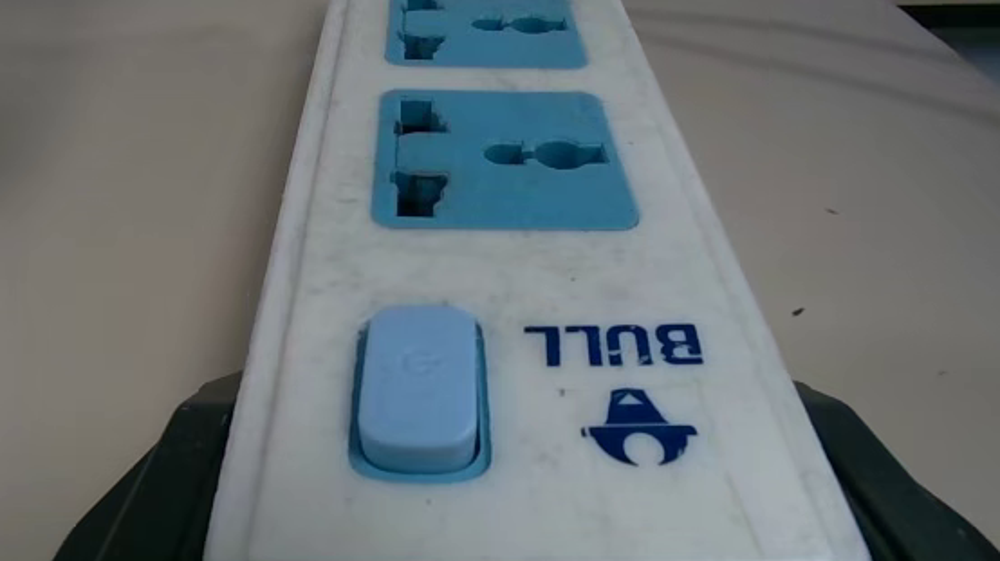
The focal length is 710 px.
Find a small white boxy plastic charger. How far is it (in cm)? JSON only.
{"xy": [524, 469], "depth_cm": 6.3}
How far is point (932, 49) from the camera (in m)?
0.199
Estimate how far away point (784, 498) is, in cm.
6.2
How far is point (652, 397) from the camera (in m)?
0.068
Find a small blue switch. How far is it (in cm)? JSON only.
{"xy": [419, 361], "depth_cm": 6.8}
